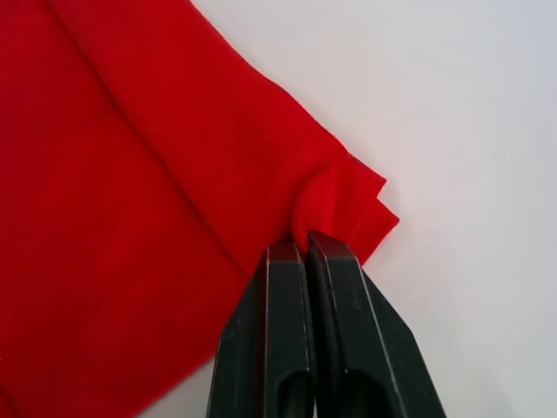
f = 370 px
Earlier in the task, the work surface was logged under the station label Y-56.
**Question:** Which one is less deep in the scene, the spot at pixel (435, 199) or the spot at pixel (279, 270)?
**Answer:** The spot at pixel (279, 270) is in front.

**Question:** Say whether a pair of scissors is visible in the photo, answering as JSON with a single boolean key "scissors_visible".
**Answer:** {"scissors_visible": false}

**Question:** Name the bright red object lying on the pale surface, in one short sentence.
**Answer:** It is a piece of folded cloth.

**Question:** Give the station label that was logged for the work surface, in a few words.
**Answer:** Station label Y-56

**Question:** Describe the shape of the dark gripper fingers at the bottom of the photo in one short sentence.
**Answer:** They are long and angular, tapering toward their tips.

**Question:** How much is the distance from the spot at pixel (267, 281) to the cloth at (344, 198) (m)?
**Answer:** Roughly 0.04 m.

